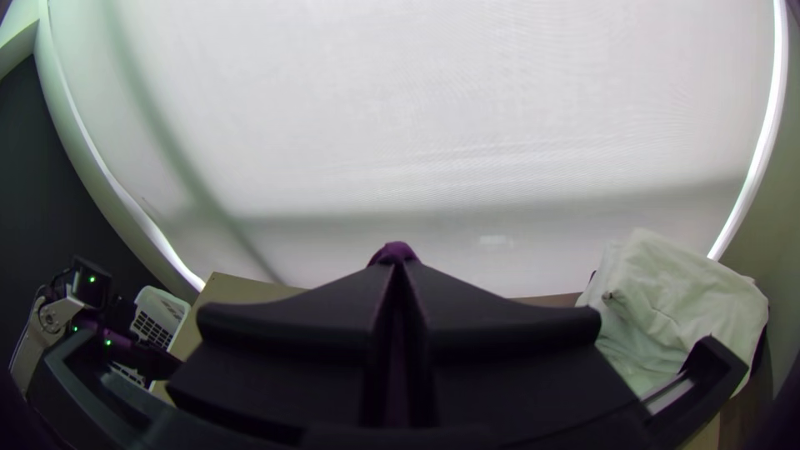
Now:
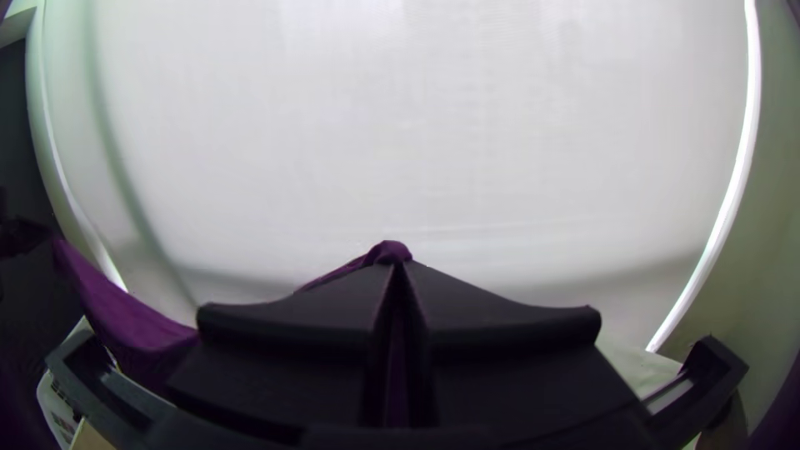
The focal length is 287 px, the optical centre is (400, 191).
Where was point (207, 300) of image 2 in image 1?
[271, 247]
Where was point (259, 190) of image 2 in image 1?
[333, 115]
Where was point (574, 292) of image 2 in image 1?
[637, 204]
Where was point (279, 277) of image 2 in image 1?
[354, 205]
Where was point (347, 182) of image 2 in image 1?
[427, 94]
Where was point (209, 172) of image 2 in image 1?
[274, 107]
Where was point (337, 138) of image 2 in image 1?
[416, 51]
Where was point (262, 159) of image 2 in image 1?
[336, 82]
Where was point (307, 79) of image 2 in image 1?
out of view
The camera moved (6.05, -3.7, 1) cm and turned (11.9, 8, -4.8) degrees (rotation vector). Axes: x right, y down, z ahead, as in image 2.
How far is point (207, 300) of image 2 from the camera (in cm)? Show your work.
Match in image 1: (271, 247)
Lens distortion: too large to triangulate
Depth: about 57.8 cm
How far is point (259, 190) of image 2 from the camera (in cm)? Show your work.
Match in image 1: (333, 115)
Lens distortion: too large to triangulate
Depth: about 38.9 cm
